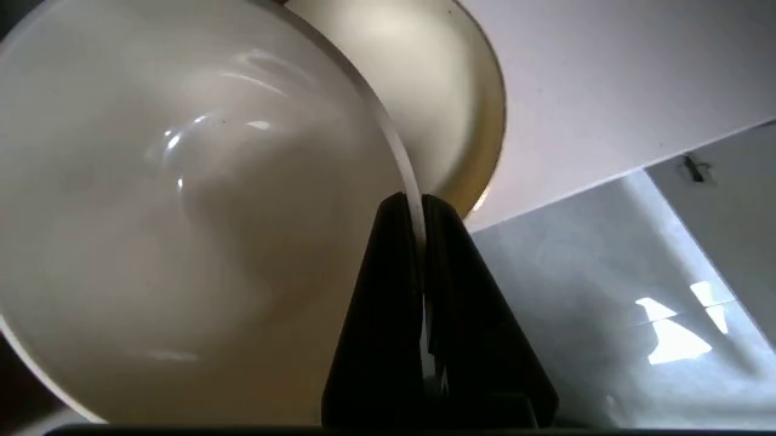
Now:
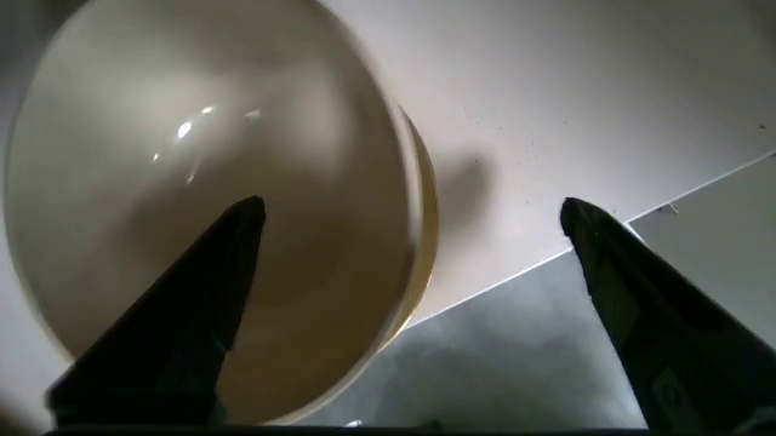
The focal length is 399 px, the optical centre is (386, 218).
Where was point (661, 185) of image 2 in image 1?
[729, 111]
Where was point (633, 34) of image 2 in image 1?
out of view
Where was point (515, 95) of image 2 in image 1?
[600, 20]
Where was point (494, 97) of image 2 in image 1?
[579, 21]
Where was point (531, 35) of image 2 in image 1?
out of view
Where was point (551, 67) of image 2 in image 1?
out of view
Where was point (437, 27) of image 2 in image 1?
out of view
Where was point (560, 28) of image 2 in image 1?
out of view
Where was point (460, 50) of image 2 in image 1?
out of view
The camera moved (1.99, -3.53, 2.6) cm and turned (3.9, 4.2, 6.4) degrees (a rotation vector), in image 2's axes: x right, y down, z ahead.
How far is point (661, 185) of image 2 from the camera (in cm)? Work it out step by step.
Same point in image 1: (729, 111)
Lens distortion: small
With the camera's turn undone = (729, 111) rotated by (-3.9, -4.2, -6.4) degrees = (664, 112)
Parallax in y = 112 - 185 = -73 px
Pixels from centre = 112 - 218 = -106 px
Depth = (focal length * move down - pixels from centre * move ahead) / parallax = (399 * (-3.53) - (-106) * 2.6) / (-73) = (-1408.47 - (-275.6)) / (-73) = -1132.87 / (-73) = 15.5 cm
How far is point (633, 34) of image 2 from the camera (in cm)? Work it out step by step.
Same point in image 1: out of view, so can't triangulate
Depth by eye ~ 15.2 cm
